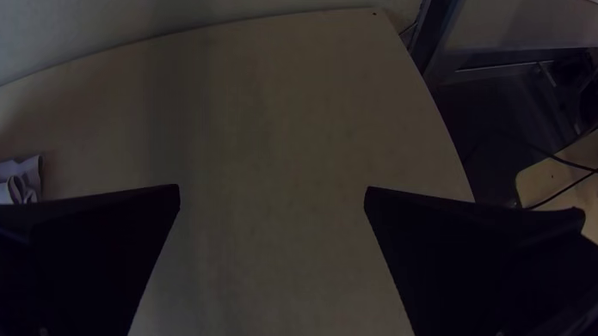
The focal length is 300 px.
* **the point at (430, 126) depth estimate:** 14.9 inches
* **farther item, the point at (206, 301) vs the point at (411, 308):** The point at (206, 301)
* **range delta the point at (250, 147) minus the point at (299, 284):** 2.3 inches
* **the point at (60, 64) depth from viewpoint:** 16.8 inches
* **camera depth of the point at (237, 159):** 13.9 inches
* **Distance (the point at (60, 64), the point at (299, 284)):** 23.3 inches
